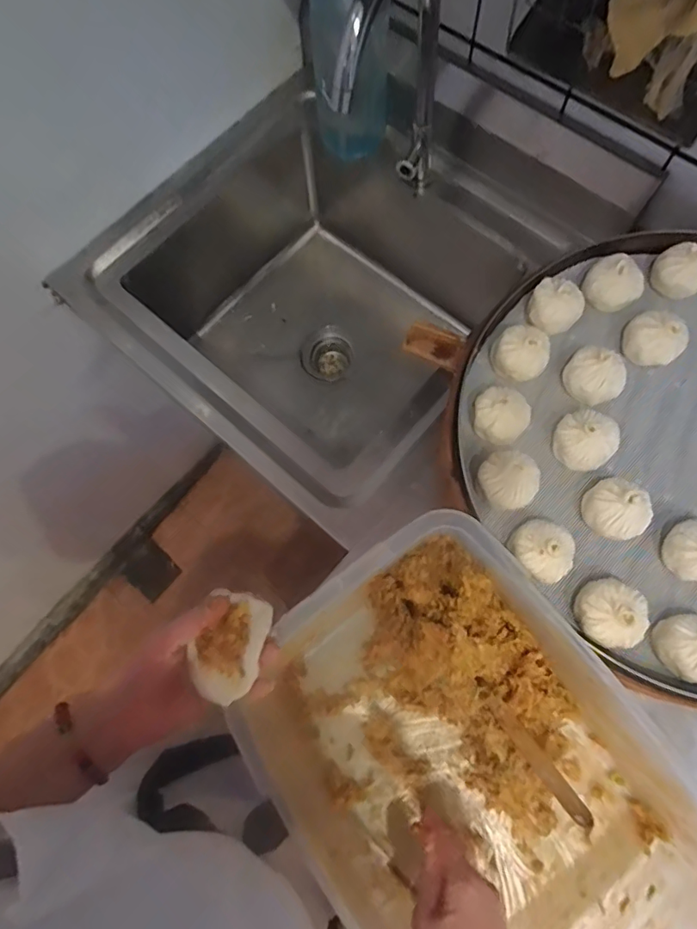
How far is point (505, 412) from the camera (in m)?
0.526
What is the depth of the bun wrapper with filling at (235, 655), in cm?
41.4
